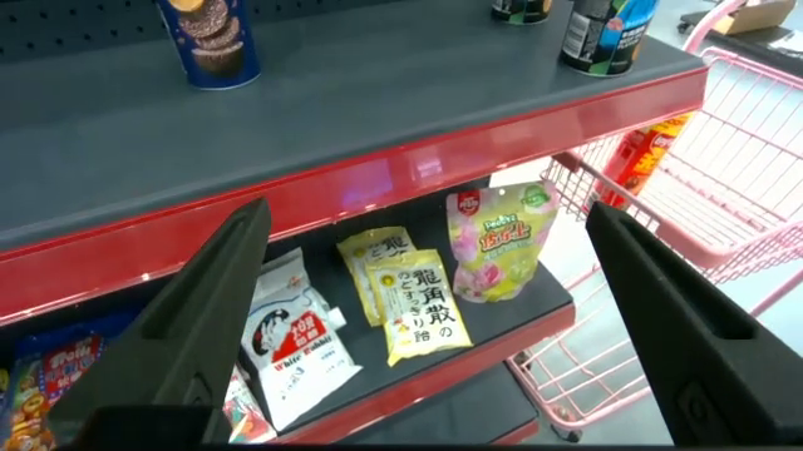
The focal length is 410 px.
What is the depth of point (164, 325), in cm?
8.2
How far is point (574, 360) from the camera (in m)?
1.07
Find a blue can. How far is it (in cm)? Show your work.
Location: (205, 23)
Edge pixels: (177, 48), (250, 30)
Apparent size = sqrt((250 - 177)^2 + (48 - 30)^2) = 75 px
Real size ≈ 6.2 cm
Depth = focal length * real size / apparent size = 410 * 6.2 / 75 = 33.9 cm
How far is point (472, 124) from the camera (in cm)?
31.2
